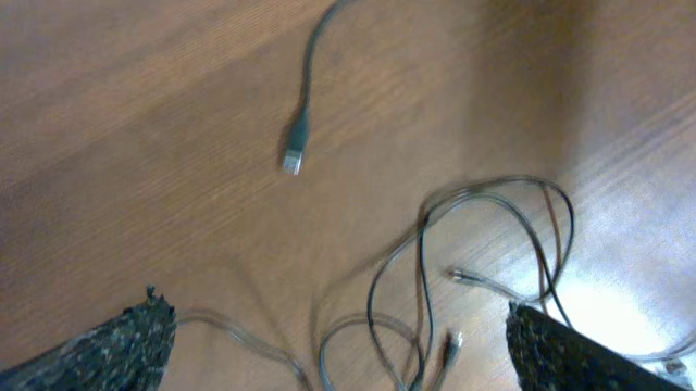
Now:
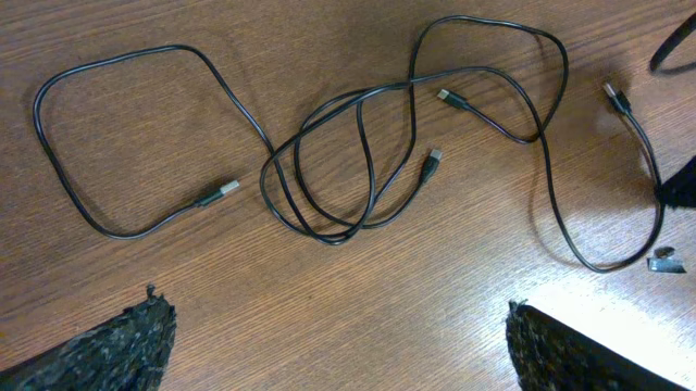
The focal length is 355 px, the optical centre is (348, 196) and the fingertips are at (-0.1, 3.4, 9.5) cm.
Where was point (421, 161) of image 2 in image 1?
[442, 347]
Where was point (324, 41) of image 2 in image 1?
[331, 245]
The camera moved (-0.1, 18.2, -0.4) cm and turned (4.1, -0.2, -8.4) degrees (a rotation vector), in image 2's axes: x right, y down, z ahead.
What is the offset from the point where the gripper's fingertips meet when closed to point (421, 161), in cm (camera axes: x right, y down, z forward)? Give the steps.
Match in image 1: (442, 347)
Lens distortion: small
Without the rotation = (442, 347) rotated by (-4.1, 0.2, 8.4) degrees = (421, 391)
Disparity in y = 391 - 161 = 230 px
Pixels from centre = 391 - 196 = 195 px
Depth = (focal length · move down - pixels from centre · move ahead) / disparity = (355 · 18.2 - 195 · (-0.4)) / 230 = (6461 - (-78)) / 230 = 6539 / 230 = 28.4 cm
Right of the camera = (x - centre x) · depth / focal length = (421 - 348) · 28.4 / 355 = 5.8 cm
Down from the camera = (y - centre y) · depth / focal length = (161 - 196) · 28.4 / 355 = -2.8 cm
From the fingertips = (right, down, depth) - fingertips = (5.8, -2.8, 28.4) - (-0.1, 3.4, 9.5) = (5.9, -6.2, 18.9) cm
Between the fingers? no
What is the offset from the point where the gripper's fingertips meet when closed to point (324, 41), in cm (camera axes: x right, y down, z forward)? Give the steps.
Match in image 1: (331, 245)
Lens distortion: small
Without the rotation = (331, 245) rotated by (-4.1, 0.2, 8.4) degrees = (323, 268)
Disparity in y = 268 - 41 = 227 px
Pixels from centre = 268 - 196 = 72 px
Depth = (focal length · move down - pixels from centre · move ahead) / disparity = (355 · 18.2 - 72 · (-0.4)) / 227 = (6461 - (-28.8)) / 227 = 6489.8 / 227 = 28.6 cm
Right of the camera = (x - centre x) · depth / focal length = (324 - 348) · 28.6 / 355 = -1.9 cm
Down from the camera = (y - centre y) · depth / focal length = (41 - 196) · 28.6 / 355 = -12.5 cm
From the fingertips = (right, down, depth) - fingertips = (-1.9, -12.5, 28.6) - (-0.1, 3.4, 9.5) = (-1.8, -15.9, 19.1) cm
Between the fingers? no
